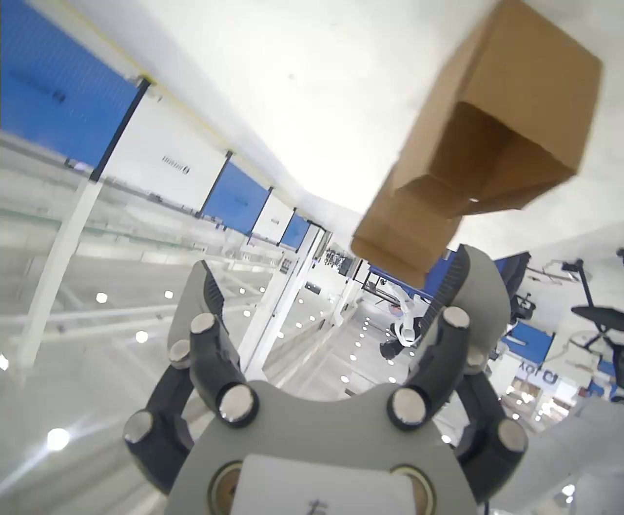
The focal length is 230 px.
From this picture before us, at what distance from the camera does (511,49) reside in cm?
11.9

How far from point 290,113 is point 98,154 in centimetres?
301.7

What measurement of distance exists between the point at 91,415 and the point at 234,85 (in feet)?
15.974

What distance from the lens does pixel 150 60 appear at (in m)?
1.957

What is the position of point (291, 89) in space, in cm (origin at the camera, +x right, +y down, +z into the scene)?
(-4.4, -21.0, 31.1)

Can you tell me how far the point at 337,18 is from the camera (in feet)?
0.621

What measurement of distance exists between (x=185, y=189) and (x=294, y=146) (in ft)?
11.175

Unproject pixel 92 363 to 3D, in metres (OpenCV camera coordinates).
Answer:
(-3.524, 1.803, 3.134)

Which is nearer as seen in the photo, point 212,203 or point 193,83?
point 193,83

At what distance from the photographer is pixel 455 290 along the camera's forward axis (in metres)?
0.085

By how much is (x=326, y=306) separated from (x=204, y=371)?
21.737 feet

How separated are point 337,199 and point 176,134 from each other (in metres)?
3.167

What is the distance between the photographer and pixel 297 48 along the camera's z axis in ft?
0.784

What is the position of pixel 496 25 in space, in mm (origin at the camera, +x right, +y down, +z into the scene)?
(93, -119, 118)

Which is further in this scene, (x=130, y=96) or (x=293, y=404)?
(x=130, y=96)

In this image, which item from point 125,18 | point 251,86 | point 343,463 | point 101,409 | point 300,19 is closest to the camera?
point 343,463

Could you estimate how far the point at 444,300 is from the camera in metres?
0.088

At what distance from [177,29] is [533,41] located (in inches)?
15.27

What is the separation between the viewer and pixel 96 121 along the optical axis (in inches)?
82.67

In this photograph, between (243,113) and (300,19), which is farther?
(243,113)

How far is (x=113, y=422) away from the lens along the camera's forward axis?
3.083 metres

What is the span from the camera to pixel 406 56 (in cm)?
19.5

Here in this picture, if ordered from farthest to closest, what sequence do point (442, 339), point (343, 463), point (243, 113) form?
point (243, 113), point (442, 339), point (343, 463)
